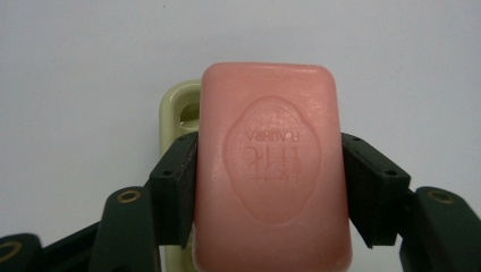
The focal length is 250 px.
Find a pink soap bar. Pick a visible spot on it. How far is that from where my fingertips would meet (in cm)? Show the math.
Where the fingertips would meet: at (261, 152), depth ≈ 11.4 cm
Pink soap bar: at (271, 218), depth ≈ 7.5 cm
Forward = object depth - fingertip depth = 7.5 - 11.4 = -3.9 cm
Right of the fingertips ≈ 0.0 cm
Down from the fingertips ≈ 1.8 cm
Straight-line distance = √(forward² + right² + down²) = √((-3.9)² + 0.0² + 1.8²) = 4.3 cm
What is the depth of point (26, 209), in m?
0.152
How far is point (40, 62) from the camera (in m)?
0.192
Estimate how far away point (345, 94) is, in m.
0.198
